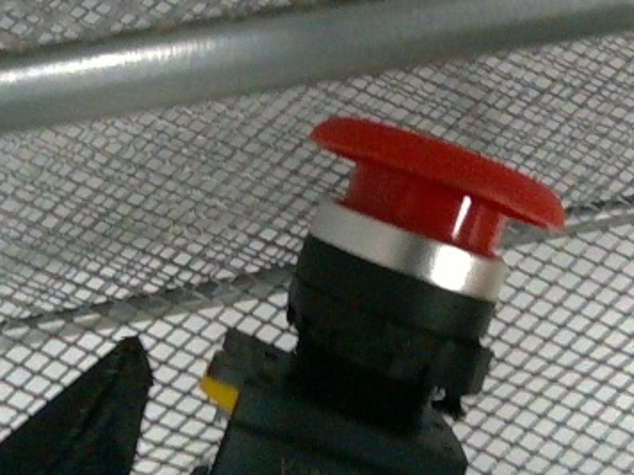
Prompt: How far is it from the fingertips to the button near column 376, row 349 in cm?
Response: About 1.1 cm.

